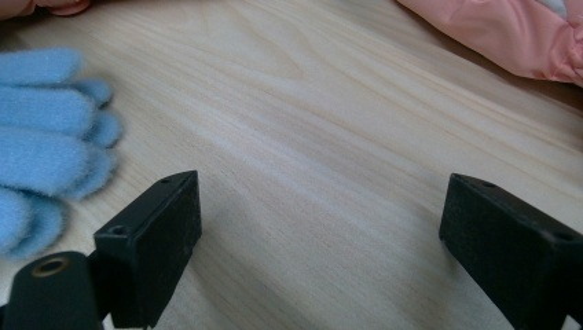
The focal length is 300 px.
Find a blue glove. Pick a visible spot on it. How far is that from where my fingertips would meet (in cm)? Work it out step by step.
Where the fingertips would meet: pixel (314, 187), depth ≈ 11.2 cm
Blue glove: pixel (51, 129), depth ≈ 10.5 cm
Forward = object depth − fingertip depth = 10.5 − 11.2 = -0.7 cm
Right of the fingertips ≈ -9.4 cm
Down from the fingertips ≈ -2.1 cm
Total distance = √(forward² + right² + down²) = √((-0.7)² + (-9.4)² + (-2.1)²) = 9.7 cm
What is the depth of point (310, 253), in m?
0.10
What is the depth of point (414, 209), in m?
0.11
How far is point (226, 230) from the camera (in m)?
0.10
